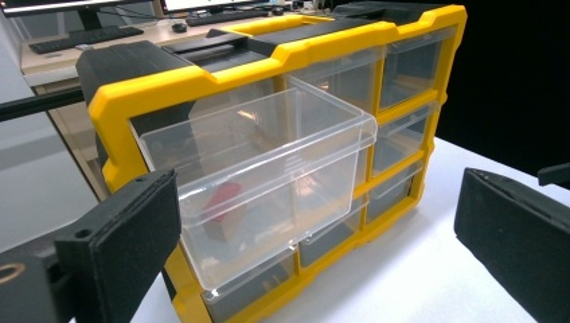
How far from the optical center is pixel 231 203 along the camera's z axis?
127 mm

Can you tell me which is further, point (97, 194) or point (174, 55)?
point (97, 194)

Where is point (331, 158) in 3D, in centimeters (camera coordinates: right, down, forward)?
(2.4, -0.2, 15.1)

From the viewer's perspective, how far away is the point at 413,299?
1.223 ft

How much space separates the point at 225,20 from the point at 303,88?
4.764 ft

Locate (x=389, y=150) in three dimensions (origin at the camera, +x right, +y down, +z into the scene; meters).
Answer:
(0.136, -0.015, 0.383)

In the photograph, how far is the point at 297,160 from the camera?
14.1cm

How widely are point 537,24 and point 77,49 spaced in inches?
63.40

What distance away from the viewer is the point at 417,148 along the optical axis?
43.3cm

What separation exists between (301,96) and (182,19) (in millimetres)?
1643

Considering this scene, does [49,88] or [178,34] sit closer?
[49,88]

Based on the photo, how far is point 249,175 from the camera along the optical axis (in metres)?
0.130

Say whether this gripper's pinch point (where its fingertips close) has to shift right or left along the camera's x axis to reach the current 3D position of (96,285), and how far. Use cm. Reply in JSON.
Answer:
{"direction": "left", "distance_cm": 4.7}

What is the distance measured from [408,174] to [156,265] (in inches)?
16.14

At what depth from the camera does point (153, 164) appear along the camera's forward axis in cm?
17.4

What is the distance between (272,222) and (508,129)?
3.769ft

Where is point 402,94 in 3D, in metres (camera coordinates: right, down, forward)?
(0.141, -0.081, 0.352)

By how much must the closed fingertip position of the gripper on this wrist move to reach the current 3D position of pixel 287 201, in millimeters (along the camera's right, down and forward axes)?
(-9, 16, 59)

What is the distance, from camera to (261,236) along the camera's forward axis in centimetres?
17.4

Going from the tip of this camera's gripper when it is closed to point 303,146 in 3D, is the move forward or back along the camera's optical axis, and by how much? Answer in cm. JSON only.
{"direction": "forward", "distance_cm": 2.9}

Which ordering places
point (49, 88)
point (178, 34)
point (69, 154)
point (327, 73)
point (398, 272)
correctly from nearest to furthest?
point (327, 73)
point (398, 272)
point (49, 88)
point (69, 154)
point (178, 34)

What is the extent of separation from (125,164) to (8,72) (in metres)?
1.175

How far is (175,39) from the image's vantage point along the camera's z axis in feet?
4.001

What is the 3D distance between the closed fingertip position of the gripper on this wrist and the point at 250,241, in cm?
7.5

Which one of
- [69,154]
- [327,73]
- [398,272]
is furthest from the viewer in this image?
[69,154]

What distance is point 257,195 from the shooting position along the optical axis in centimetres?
13.4

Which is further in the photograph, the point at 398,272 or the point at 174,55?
the point at 398,272
